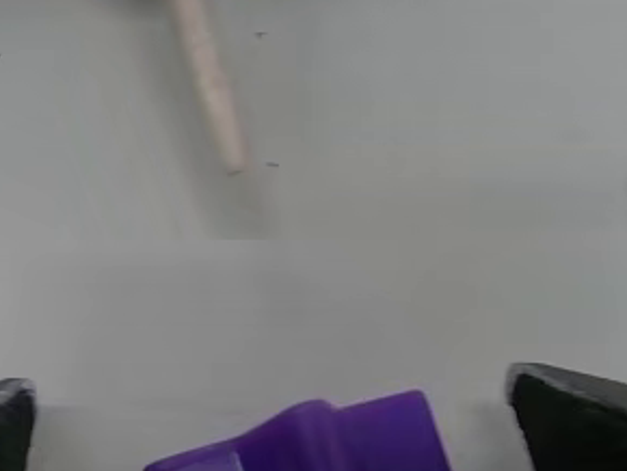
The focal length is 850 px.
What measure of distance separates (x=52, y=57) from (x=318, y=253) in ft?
0.166

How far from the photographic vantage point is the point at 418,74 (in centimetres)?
13.8

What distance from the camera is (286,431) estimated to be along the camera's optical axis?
8.7cm

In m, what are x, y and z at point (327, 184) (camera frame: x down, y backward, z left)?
(-0.007, -0.126, -0.002)

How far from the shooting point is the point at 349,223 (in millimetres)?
124

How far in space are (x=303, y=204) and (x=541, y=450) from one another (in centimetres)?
4.7

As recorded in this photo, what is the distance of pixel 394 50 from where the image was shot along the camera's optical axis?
0.139 metres

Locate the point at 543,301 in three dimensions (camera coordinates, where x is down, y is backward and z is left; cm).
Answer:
(1.0, -12.3, -3.2)

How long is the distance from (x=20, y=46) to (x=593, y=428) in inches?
3.80

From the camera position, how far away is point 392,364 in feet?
0.378

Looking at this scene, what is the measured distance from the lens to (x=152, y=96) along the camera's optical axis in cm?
12.8

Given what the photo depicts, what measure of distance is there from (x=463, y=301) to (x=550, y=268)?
14 mm

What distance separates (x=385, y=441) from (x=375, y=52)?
6.9 cm

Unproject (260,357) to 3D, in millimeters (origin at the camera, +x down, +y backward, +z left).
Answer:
(16, -113, 7)

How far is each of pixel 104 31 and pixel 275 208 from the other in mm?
39

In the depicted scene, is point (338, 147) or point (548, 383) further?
point (338, 147)

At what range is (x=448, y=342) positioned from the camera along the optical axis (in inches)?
4.64

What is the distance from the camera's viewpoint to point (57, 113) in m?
0.124

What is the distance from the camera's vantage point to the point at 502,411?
11.4 cm
